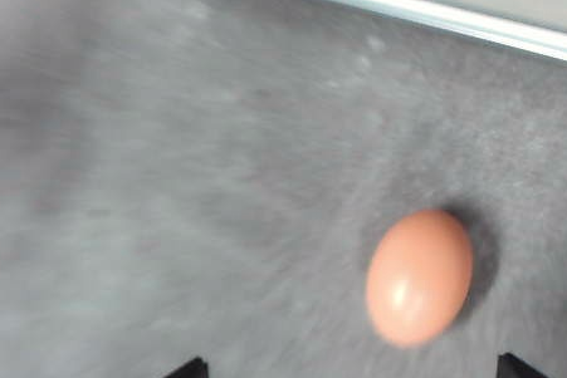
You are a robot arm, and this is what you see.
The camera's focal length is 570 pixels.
fingertips to the egg at (418,279) along approach axis (cm): 10.5
lateral correction for the egg at (418,279): right
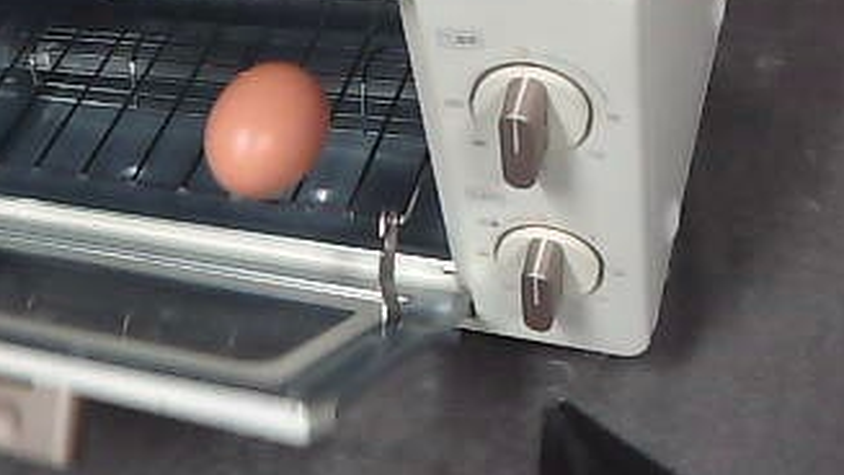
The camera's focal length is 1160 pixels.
fingertips to the reddish-brown egg at (264,127) along approach axis (cm): 29.1
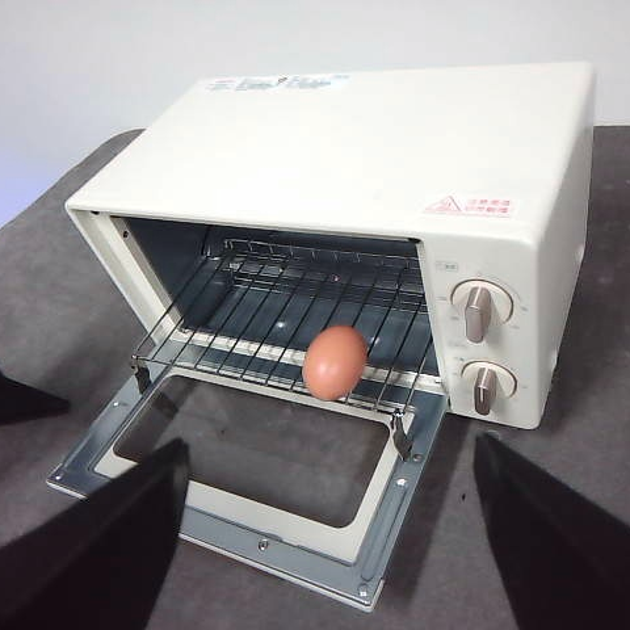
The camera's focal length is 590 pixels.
fingertips to the reddish-brown egg at (336,361) along approach axis (cm): 27.6
